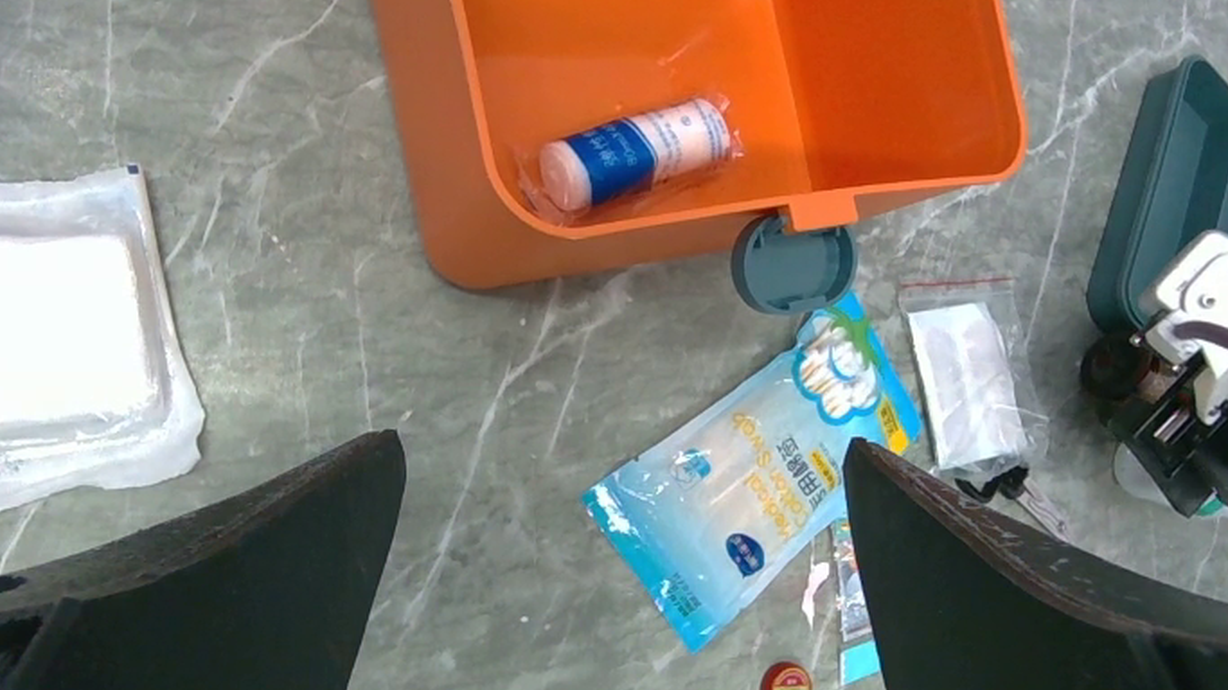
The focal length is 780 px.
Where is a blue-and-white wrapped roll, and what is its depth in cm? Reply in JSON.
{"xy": [635, 146], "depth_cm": 32.6}
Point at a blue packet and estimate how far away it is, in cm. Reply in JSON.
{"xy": [756, 475], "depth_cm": 36.7}
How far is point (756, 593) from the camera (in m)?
0.37
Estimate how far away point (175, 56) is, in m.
0.28
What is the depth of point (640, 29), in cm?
36.9
